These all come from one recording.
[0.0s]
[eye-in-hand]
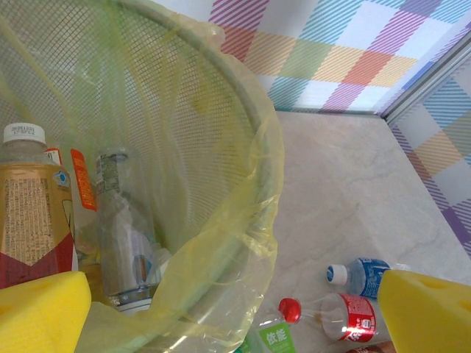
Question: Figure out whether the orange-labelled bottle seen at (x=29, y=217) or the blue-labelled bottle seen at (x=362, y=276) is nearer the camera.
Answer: the orange-labelled bottle

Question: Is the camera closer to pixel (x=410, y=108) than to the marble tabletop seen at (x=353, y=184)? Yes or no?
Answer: no

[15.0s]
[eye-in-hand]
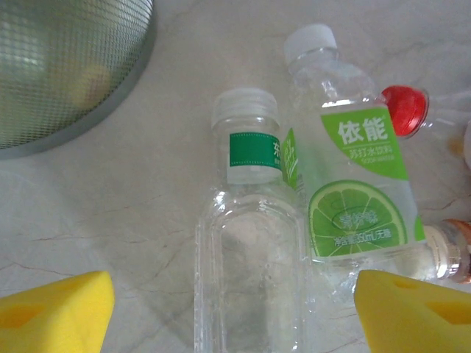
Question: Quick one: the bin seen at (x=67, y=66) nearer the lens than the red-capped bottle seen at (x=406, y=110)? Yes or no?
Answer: yes

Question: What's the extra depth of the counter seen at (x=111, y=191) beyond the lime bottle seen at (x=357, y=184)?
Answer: 1.8 inches

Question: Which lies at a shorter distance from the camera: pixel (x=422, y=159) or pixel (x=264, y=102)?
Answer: pixel (x=264, y=102)

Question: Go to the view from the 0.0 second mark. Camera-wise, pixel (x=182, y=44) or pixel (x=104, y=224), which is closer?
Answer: pixel (x=182, y=44)

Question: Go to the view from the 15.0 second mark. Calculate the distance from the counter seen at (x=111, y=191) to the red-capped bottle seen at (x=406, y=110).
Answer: 7.4 inches

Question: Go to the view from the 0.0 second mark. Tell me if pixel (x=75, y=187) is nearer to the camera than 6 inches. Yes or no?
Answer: no

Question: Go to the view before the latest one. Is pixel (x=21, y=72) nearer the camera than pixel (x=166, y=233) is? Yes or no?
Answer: yes

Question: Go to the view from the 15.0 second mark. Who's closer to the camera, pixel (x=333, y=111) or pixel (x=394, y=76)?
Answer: pixel (x=333, y=111)

